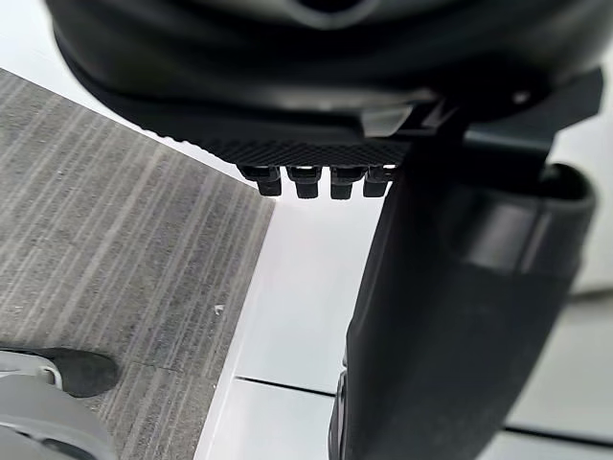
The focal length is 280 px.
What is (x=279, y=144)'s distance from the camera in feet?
0.208

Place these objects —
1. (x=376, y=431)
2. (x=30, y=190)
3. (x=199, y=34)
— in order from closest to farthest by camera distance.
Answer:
(x=199, y=34), (x=376, y=431), (x=30, y=190)

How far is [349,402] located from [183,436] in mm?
573

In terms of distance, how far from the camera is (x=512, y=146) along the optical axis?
0.048 m

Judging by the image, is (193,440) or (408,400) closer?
(408,400)

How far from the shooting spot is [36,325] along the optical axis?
0.446m

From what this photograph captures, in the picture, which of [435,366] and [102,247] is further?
[102,247]

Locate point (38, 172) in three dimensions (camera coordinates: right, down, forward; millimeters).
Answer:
(-497, -128, 505)

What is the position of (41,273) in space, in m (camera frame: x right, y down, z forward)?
(-0.453, 0.048, 0.467)

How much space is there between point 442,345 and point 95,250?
62.2 cm

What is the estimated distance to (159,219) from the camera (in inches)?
22.75

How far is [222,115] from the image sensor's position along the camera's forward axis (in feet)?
0.172

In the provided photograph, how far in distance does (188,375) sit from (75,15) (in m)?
0.591

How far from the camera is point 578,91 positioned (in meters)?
0.046

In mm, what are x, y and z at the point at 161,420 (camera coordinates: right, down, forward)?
(-268, 299, 489)

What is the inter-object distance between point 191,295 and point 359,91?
0.590 m

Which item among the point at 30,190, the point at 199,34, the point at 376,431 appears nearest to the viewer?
the point at 199,34

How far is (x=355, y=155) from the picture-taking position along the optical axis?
2.57 inches

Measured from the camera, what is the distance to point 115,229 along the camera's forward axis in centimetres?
53.6

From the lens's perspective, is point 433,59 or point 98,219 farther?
point 98,219

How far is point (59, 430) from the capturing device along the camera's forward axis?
7.54 inches

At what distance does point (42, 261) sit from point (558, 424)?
67.0 centimetres

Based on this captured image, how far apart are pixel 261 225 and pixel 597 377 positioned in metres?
0.613
